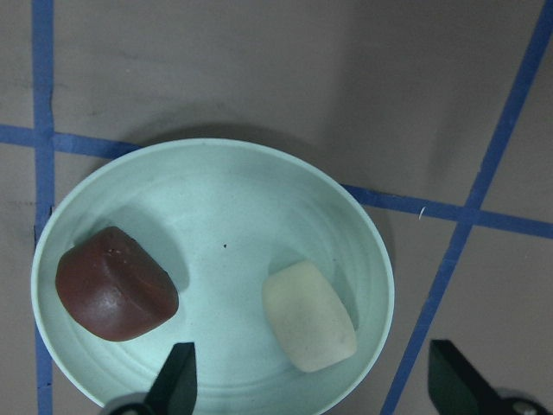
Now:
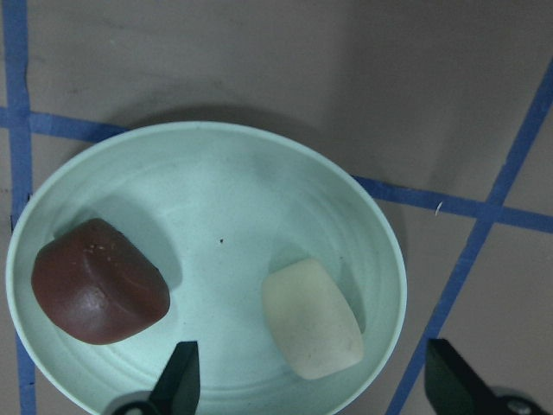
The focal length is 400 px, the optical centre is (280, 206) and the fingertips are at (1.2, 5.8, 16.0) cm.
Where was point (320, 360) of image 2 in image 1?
[317, 353]
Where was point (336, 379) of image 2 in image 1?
[333, 372]
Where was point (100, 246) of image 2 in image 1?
[117, 250]
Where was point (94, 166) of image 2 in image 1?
[111, 180]
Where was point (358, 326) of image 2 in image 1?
[351, 322]
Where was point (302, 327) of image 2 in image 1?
[299, 322]
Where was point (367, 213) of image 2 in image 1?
[356, 217]
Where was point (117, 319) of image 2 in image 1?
[132, 316]
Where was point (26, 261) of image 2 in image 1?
[49, 266]
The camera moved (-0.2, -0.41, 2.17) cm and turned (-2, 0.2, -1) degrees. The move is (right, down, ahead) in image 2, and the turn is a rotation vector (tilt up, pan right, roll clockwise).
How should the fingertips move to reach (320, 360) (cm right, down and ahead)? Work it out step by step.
Match in image 1: (317, 353)
Lens distortion: small
Corrected for the turn = (317, 353) rotated by (2, -0.2, 1) degrees = (313, 338)
Parallax in y = 338 - 360 = -22 px
Pixels from centre = 338 - 206 = 132 px
Depth = (focal length * move down - pixels from centre * move ahead) / parallax = (400 * (-0.41) - 132 * 2.17) / (-22) = (-164 - 286.44) / (-22) = -450.44 / (-22) = 20.5 cm
Right of the camera = (x - centre x) * depth / focal length = (320 - 280) * 20.5 / 400 = 2.0 cm
Down from the camera = (y - centre y) * depth / focal length = (360 - 206) * 20.5 / 400 = 7.9 cm
Offset = (right, down, depth) - fingertips = (2.0, 7.9, 20.5) - (1.2, 5.8, 16.0) = (0.8, 2.1, 4.5) cm
Between the fingers? no
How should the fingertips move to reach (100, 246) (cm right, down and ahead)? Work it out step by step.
Match in image 1: (117, 250)
Lens distortion: small
Corrected for the turn = (117, 250) rotated by (2, -0.2, 1) degrees = (115, 233)
Parallax in x = 115 - 100 = 15 px
Pixels from centre = 115 - 280 = -165 px
Depth = (focal length * move right - pixels from centre * move ahead) / parallax = (400 * (-0.2) - (-165) * 2.17) / 15 = (-80 - (-358.05)) / 15 = 278.05 / 15 = 18.5 cm
Right of the camera = (x - centre x) * depth / focal length = (100 - 280) * 18.5 / 400 = -8.3 cm
Down from the camera = (y - centre y) * depth / focal length = (246 - 206) * 18.5 / 400 = 1.9 cm
Offset = (right, down, depth) - fingertips = (-8.3, 1.9, 18.5) - (1.2, 5.8, 16.0) = (-9.5, -3.9, 2.5) cm
Between the fingers? no
